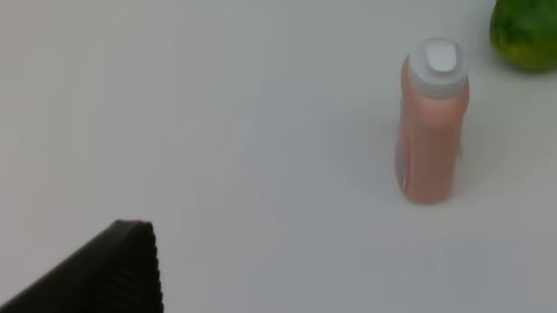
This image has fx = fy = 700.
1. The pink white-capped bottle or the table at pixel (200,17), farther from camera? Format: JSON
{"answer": "table"}
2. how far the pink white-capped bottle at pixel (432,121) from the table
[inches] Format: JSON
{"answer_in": 9}
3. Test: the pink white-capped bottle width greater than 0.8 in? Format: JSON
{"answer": true}
